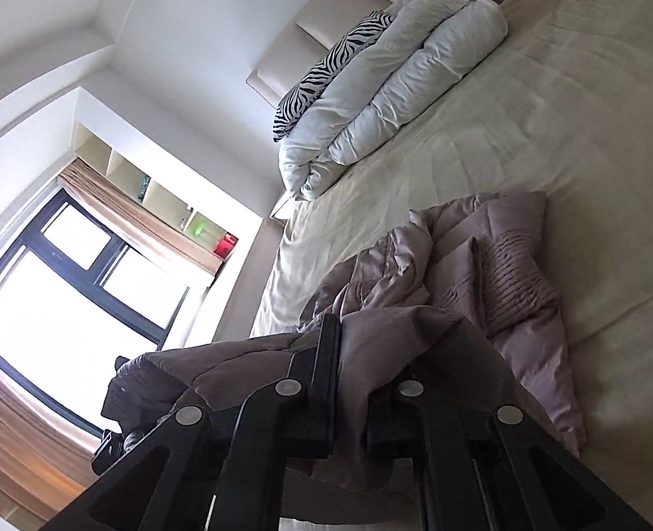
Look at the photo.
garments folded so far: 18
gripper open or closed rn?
Partly open, with fabric at the jaws
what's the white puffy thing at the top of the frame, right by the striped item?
A folded duvet or comforter
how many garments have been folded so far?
18 garments have been folded so far.
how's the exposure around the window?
The window is blown out to white.
For this image, determine the depth of point [309, 440]. Use a full sentence.
Seen from the camera, point [309, 440] lies at a depth of 68 mm.
